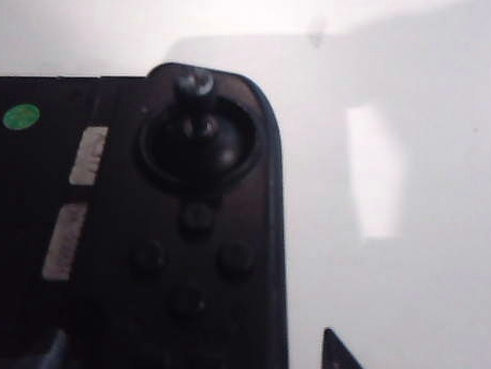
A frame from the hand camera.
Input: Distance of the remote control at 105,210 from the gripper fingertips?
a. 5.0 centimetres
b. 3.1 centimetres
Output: b. 3.1 centimetres
